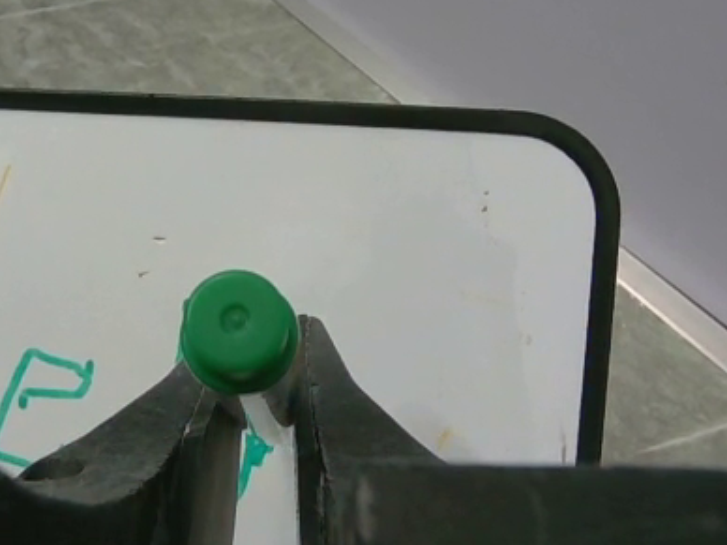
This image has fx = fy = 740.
For this image, determine the depth of pixel [398, 371].
About 19.1cm
How far away does pixel [484, 332] sit from the point where this was shot?
About 19.0cm
Depth estimate for pixel [624, 450], please.
About 34.6cm
So how far away from us is pixel [467, 319] in this picture?
About 19.0cm
What's the camera depth reading for pixel [64, 113]?
About 19.4cm
What is the depth value of pixel [289, 70]?
About 50.7cm
Depth reading at pixel [107, 429]?
About 8.9cm
